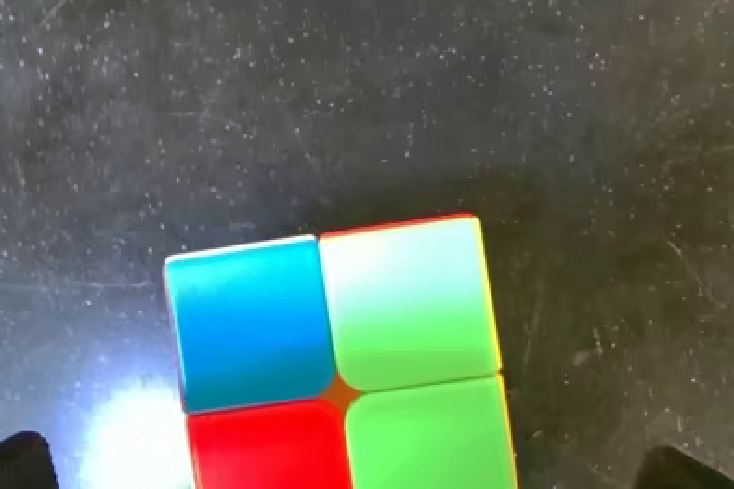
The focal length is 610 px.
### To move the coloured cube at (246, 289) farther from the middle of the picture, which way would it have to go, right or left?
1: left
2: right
1

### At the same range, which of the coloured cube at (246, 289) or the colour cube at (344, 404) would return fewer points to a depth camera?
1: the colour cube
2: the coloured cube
2

